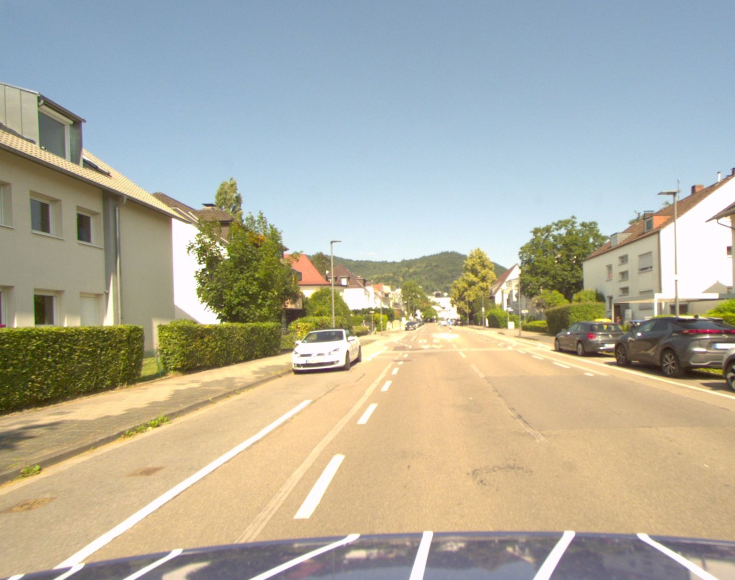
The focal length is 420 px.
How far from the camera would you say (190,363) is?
1330cm

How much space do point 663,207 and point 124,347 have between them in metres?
41.2

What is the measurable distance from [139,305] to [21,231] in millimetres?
5331

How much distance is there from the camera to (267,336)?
730 inches

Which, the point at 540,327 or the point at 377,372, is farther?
the point at 540,327

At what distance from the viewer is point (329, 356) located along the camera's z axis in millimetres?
12973

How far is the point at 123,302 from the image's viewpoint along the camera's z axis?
18.2 metres

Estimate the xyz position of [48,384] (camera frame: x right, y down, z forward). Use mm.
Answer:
(-5982, 1882, 8939)

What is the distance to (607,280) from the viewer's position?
120 feet

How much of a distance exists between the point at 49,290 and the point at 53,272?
23.6 inches

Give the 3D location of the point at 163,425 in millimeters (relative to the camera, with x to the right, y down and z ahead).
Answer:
(-3398, 2365, 7616)

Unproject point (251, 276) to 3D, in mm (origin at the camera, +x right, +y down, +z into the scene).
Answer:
(-4806, -496, 19184)

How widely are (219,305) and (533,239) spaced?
5042cm

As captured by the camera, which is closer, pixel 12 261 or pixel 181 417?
pixel 181 417

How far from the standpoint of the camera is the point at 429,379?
33.5ft

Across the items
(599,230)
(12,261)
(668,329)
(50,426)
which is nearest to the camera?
(50,426)

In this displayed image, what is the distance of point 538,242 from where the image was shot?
57983mm

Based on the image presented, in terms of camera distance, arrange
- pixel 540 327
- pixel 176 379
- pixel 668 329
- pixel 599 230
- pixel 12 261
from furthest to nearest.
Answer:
pixel 599 230
pixel 540 327
pixel 12 261
pixel 176 379
pixel 668 329

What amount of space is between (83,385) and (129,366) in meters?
1.36

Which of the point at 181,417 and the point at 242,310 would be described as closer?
the point at 181,417

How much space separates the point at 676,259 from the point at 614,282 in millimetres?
8168

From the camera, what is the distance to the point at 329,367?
12917 millimetres

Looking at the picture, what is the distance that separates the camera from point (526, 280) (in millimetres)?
56555
